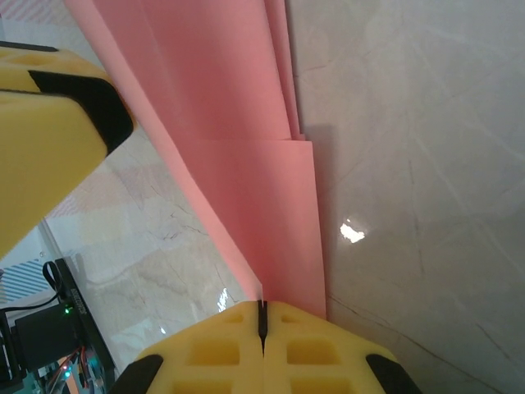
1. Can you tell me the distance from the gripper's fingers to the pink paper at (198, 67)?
~71mm
